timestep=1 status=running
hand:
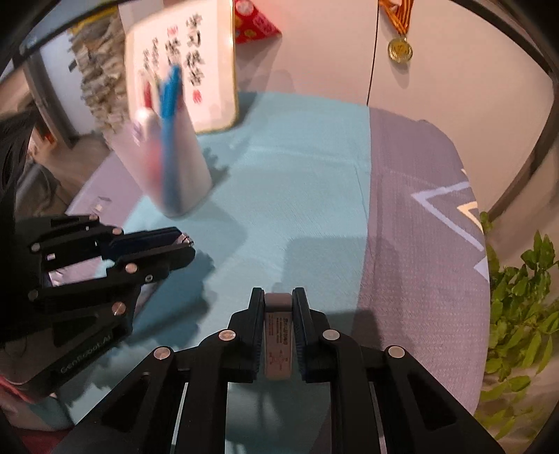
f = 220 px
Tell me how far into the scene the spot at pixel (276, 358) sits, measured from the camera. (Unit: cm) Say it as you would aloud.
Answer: Eleven centimetres
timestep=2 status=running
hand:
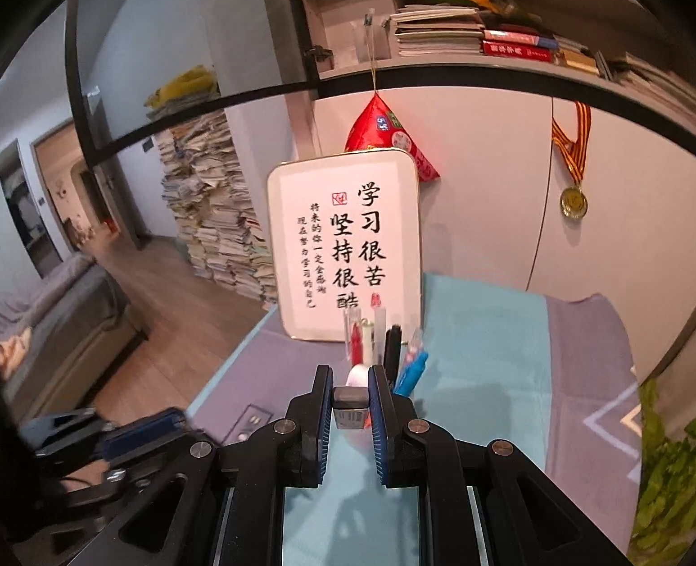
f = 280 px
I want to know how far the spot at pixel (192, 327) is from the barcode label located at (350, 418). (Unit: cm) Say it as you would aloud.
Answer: One hundred forty-three centimetres
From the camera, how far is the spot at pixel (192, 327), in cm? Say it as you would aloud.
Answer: One hundred twenty-seven centimetres
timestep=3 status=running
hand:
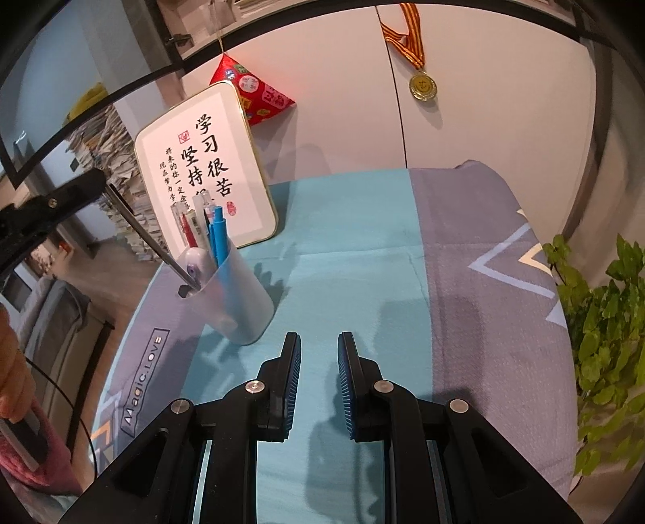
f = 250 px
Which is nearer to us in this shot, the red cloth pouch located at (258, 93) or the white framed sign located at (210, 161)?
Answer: The white framed sign
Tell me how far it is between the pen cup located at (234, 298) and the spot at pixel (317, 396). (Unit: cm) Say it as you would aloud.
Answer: Eleven centimetres
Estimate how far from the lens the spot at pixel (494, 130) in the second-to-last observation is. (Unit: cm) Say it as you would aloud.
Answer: Forty-one centimetres
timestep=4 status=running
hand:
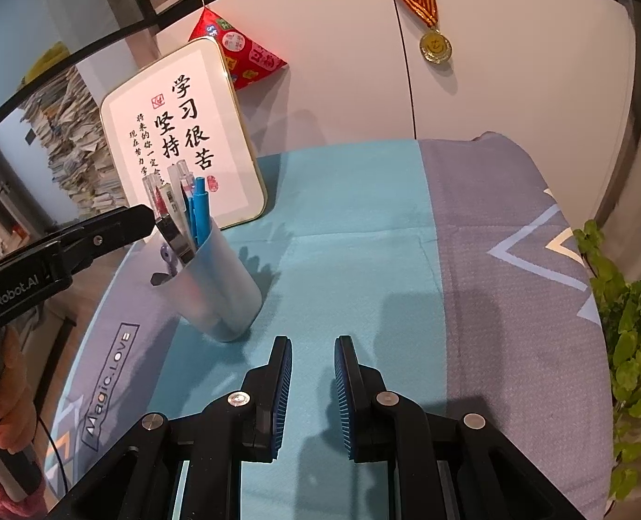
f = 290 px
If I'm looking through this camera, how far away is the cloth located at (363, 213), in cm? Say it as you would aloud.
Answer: Thirty centimetres
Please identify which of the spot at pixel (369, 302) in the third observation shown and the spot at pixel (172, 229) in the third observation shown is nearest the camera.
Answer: The spot at pixel (369, 302) in the third observation shown
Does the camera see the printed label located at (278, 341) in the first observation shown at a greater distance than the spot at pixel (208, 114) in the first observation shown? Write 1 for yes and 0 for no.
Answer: 0
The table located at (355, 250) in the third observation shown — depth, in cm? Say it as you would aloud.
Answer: Twenty-eight centimetres
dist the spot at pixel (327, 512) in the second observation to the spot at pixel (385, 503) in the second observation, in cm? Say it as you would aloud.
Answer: Six centimetres
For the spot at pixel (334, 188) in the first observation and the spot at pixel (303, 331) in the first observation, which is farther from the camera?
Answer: The spot at pixel (334, 188) in the first observation
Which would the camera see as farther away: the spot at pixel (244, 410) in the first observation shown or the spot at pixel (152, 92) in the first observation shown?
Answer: The spot at pixel (152, 92) in the first observation shown
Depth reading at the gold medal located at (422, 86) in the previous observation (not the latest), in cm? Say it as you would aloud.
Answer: Thirty-six centimetres
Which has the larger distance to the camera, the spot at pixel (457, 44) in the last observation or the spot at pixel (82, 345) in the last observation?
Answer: The spot at pixel (457, 44) in the last observation
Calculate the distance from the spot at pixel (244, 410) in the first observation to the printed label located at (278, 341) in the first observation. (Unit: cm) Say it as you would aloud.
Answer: Seven centimetres
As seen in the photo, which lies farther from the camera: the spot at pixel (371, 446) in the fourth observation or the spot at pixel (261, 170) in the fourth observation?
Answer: The spot at pixel (261, 170) in the fourth observation
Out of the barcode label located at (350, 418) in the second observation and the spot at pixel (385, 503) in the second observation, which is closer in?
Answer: The barcode label located at (350, 418) in the second observation
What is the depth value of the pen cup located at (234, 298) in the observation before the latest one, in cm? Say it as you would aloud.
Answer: Twenty centimetres
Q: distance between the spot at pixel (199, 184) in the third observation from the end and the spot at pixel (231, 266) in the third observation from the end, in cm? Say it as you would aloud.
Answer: Forty-four centimetres
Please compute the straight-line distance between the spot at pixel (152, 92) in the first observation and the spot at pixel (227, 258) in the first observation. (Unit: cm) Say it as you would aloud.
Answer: Seventeen centimetres
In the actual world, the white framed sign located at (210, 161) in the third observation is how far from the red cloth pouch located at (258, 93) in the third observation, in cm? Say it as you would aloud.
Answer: Twenty-five centimetres
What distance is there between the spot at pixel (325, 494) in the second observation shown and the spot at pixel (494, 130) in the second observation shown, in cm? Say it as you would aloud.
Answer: Sixty-one centimetres
